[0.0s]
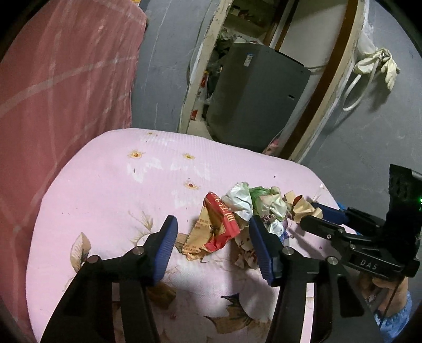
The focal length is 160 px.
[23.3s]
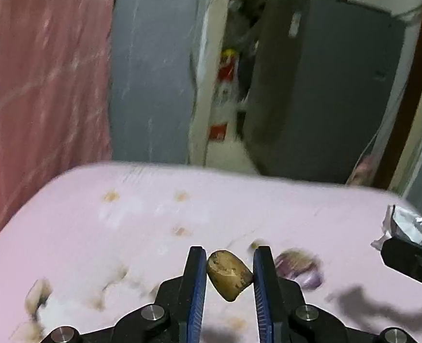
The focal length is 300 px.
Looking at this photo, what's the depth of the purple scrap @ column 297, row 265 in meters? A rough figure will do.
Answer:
Roughly 0.22 meters
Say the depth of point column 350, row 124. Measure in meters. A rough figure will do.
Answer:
Roughly 1.16 meters
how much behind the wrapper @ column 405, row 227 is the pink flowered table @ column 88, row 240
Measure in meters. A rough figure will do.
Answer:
Roughly 0.07 meters
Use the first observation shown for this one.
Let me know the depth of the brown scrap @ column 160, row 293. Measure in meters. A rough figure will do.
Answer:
Roughly 0.08 meters
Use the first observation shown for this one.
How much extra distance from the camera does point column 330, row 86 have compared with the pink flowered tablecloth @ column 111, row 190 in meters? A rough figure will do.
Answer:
Roughly 0.48 meters
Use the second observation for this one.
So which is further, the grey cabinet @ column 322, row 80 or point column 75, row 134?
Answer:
The grey cabinet @ column 322, row 80
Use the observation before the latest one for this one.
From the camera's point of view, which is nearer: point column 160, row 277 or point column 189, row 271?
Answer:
Point column 160, row 277
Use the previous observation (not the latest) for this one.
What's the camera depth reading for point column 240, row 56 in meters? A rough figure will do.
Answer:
Roughly 0.90 meters
